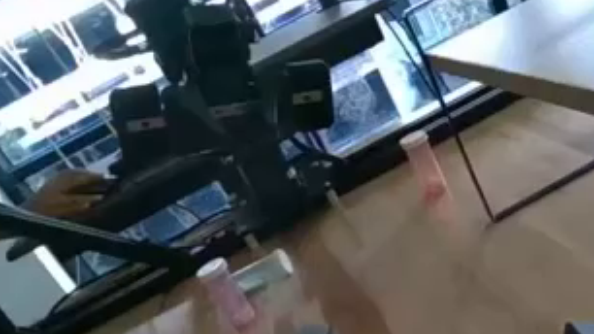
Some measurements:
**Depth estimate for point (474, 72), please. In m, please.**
0.371 meters

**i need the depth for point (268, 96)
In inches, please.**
23.6 inches

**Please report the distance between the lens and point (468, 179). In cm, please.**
60.9 centimeters

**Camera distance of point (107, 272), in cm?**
86.1 centimeters

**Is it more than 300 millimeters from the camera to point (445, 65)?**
Yep

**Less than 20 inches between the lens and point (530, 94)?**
Yep

